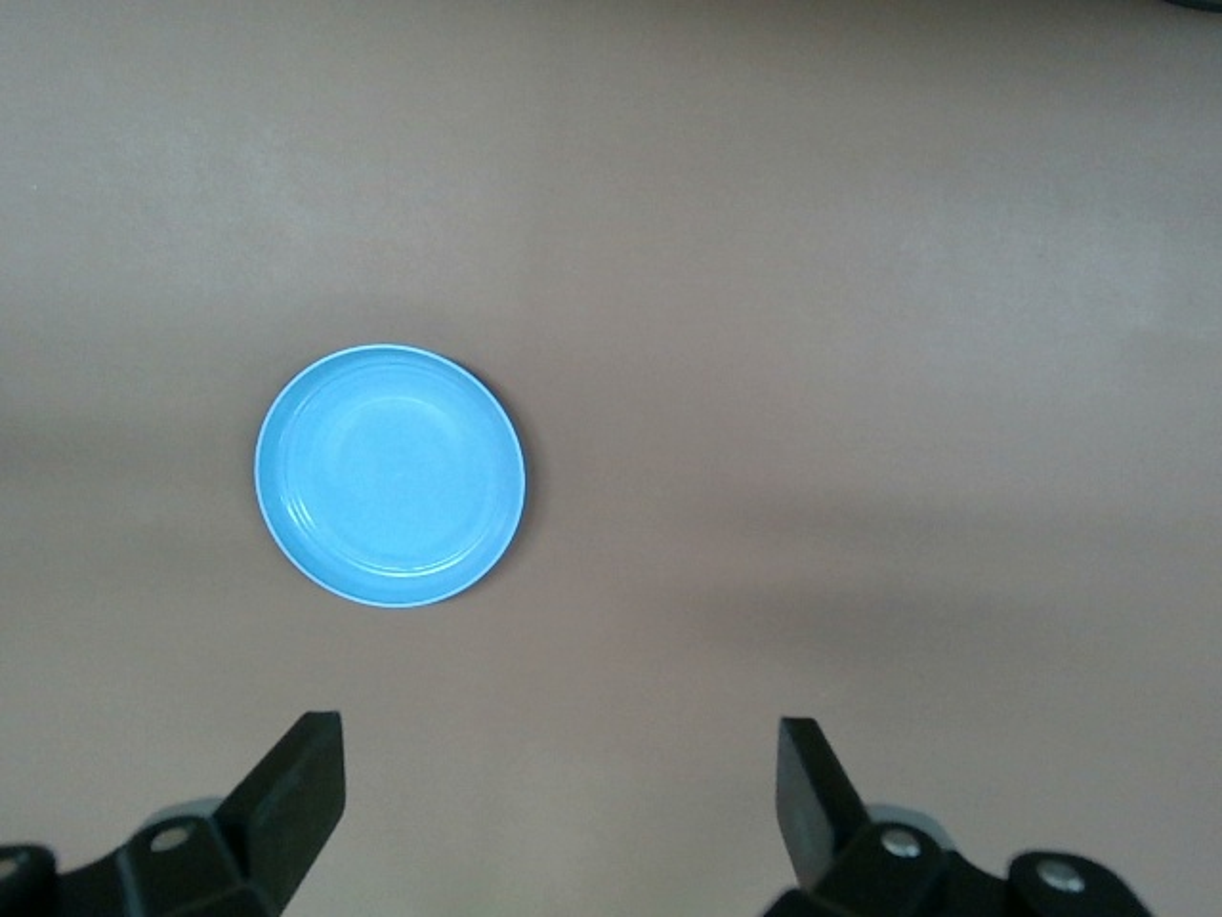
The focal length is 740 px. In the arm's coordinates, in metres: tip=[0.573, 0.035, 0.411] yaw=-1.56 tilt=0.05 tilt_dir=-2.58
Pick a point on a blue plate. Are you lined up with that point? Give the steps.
Blue plate: pixel (388, 457)
Where the gripper would land: (582, 455)
Offset right in the image ~ -0.148 m
Offset up in the image ~ 0.002 m
Image right, in the arm's axes = (cos(yaw), sin(yaw)) = (cos(-1.56), sin(-1.56)) = (0.011, -1.000)
Image up, in the arm's axes = (-sin(yaw), cos(yaw)) = (1.000, 0.011)
Move = offset right * image right + offset up * image up = -0.148 * (0.011, -1.000) + 0.002 * (1.000, 0.011) = (0.000, 0.148) m
New position = tip + move = (0.573, 0.035) + (0.000, 0.148) = (0.573, 0.183) m
Distance to move = sqrt(0.000**2 + 0.148**2) = 0.148 m
Lined up (within 0.02 m)? 0.148 >= 0.02, so no
